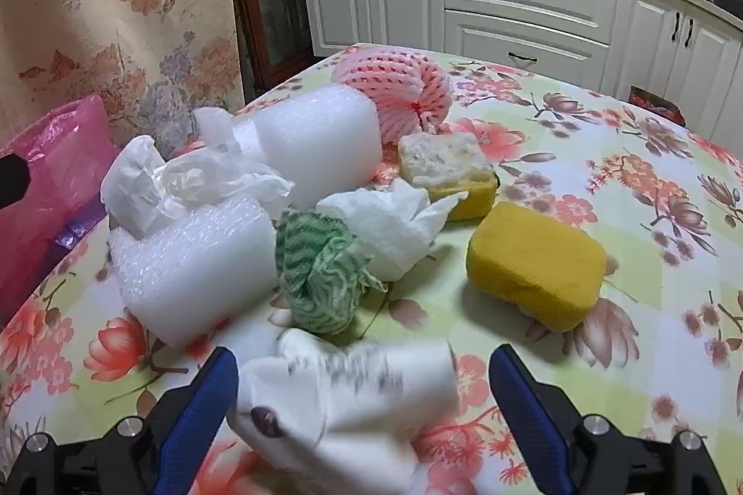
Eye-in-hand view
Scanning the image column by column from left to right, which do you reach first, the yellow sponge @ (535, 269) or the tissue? the tissue
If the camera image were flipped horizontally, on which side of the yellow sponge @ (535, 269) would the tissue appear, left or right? right
